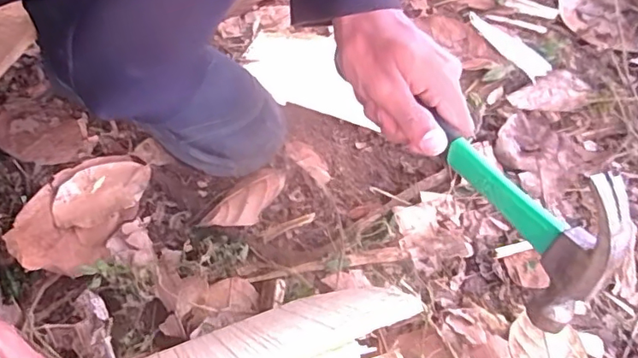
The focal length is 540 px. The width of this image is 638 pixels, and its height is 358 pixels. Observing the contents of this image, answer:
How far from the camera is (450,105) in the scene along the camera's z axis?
0.375 m

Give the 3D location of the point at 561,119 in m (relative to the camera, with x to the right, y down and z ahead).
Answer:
(0.219, -0.053, 0.513)

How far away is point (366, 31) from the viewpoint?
0.381 metres

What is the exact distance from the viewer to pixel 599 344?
368 millimetres

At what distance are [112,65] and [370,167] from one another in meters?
0.226

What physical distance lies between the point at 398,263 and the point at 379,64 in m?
0.146

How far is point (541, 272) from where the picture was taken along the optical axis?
16.02 inches

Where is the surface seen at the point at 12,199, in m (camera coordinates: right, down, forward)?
(-0.259, 0.017, 0.437)

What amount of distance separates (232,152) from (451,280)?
202mm

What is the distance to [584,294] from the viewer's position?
305 mm

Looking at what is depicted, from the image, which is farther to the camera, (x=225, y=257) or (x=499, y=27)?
(x=499, y=27)

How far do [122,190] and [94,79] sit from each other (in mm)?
92

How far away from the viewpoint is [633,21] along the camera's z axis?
589 mm

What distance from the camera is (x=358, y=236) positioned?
41.5 cm

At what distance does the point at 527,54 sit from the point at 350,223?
260 millimetres

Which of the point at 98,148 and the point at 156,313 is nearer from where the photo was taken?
the point at 156,313

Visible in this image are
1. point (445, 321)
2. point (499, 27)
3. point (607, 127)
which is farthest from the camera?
point (499, 27)

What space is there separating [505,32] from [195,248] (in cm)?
38.2

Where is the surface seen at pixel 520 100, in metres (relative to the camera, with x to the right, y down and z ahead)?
(0.183, -0.070, 0.515)

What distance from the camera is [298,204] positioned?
44.4cm

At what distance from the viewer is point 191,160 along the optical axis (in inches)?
18.27

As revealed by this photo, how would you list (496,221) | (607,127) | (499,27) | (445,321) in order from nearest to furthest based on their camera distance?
(445,321)
(496,221)
(607,127)
(499,27)

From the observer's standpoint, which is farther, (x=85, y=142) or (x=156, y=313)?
(x=85, y=142)
